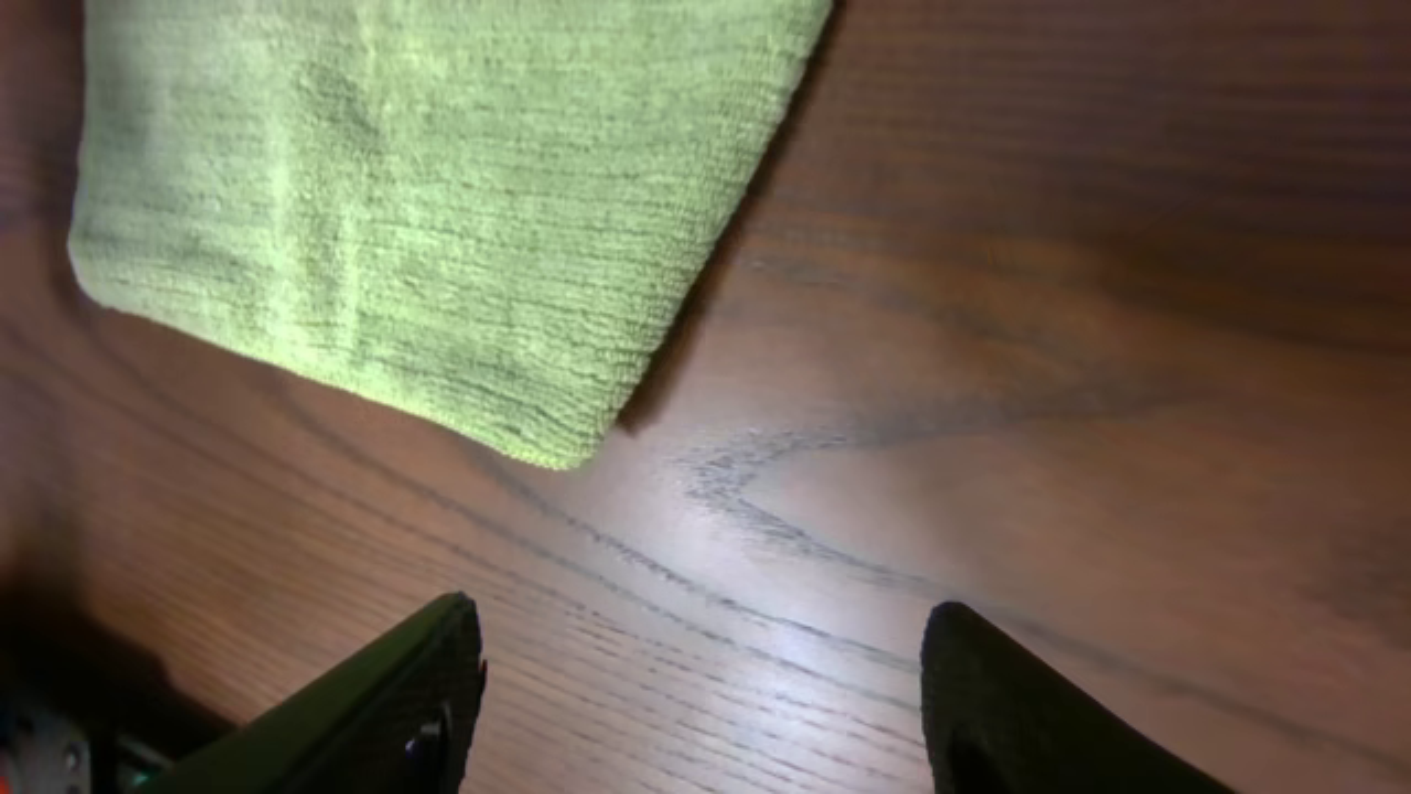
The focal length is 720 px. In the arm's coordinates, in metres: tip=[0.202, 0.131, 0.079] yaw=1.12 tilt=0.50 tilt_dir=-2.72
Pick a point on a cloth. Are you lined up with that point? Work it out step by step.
Cloth: at (413, 186)
Where the gripper would land: (840, 496)
Error right in the picture ≈ -0.128 m
Error up in the picture ≈ 0.081 m
Picture right, in the arm's axes = (cos(yaw), sin(yaw)) = (cos(1.12), sin(1.12)) = (0.436, 0.900)
Picture up, in the arm's axes = (-sin(yaw), cos(yaw)) = (-0.900, 0.436)
Move = error right × picture right + error up × picture up = -0.128 × (0.436, 0.900) + 0.081 × (-0.900, 0.436) = (-0.129, -0.080) m
Goal = tip + move = (0.202, 0.131) + (-0.129, -0.080) = (0.073, 0.051) m
Length of the move = √((-0.129)² + (-0.080)²) = 0.152 m
Lined up (within 0.02 m)? 0.152 ≥ 0.02, so no
